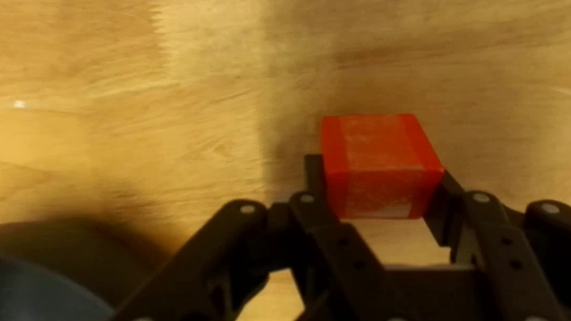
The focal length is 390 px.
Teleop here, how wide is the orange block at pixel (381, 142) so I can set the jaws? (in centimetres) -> 4.2 centimetres
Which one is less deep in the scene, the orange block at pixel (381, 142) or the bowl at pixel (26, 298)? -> The orange block
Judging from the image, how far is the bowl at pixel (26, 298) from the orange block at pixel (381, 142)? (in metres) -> 0.245 metres
